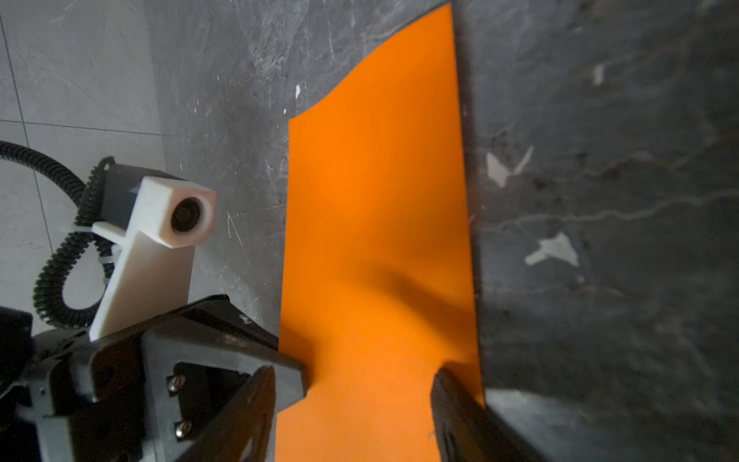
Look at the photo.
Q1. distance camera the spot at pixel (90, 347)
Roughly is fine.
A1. 116 mm

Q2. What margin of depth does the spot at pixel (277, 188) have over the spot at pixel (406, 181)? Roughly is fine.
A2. 76 mm

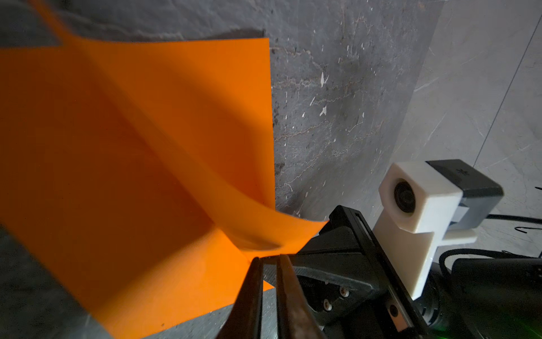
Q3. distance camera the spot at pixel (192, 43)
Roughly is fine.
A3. 67 mm

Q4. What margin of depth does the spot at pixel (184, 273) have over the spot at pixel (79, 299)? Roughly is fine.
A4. 31 mm

